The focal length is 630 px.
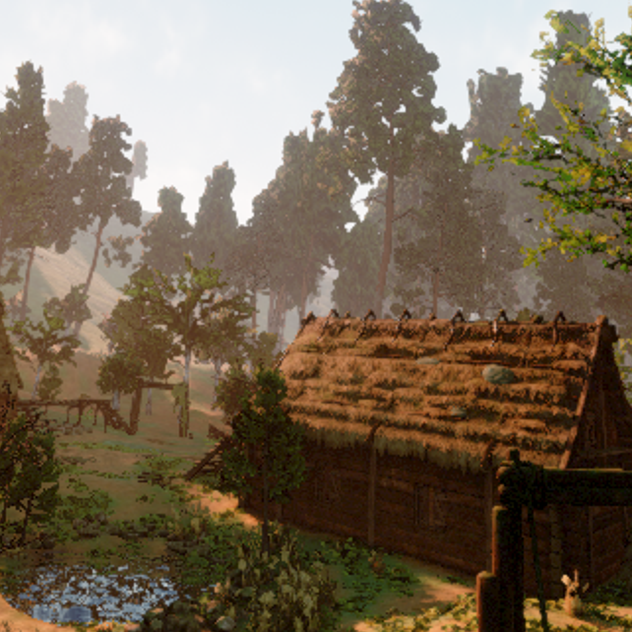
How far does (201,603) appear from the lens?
59.4 ft

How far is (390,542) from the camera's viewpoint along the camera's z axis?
23.1m

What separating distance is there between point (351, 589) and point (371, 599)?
38.9 inches

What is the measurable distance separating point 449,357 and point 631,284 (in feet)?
217

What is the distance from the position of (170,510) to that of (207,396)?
46.3m

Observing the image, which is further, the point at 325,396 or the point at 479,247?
the point at 479,247

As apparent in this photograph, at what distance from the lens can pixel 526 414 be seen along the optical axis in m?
21.7

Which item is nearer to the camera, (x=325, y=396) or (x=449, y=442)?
(x=449, y=442)

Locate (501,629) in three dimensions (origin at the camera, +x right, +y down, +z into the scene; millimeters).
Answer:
(2038, 3498, 8475)

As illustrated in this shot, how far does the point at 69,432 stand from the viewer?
38.7m

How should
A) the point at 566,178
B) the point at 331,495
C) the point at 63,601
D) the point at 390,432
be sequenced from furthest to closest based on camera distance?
1. the point at 331,495
2. the point at 390,432
3. the point at 63,601
4. the point at 566,178

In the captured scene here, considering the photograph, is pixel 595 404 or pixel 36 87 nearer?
pixel 595 404

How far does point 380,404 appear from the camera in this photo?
78.9 feet

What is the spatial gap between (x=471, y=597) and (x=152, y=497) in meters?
14.2

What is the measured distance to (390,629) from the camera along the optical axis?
1690 cm

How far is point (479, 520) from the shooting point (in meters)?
21.4

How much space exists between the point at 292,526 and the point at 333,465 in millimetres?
2779

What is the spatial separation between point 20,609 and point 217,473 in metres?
14.7

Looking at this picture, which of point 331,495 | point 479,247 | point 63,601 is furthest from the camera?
point 479,247

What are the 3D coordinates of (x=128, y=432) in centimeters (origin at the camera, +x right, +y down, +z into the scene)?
(-1293, 765, 4356)

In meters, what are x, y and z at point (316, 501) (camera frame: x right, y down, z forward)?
(-0.22, 6.51, 24.91)

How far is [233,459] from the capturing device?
75.3 ft

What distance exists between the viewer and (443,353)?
25165 mm
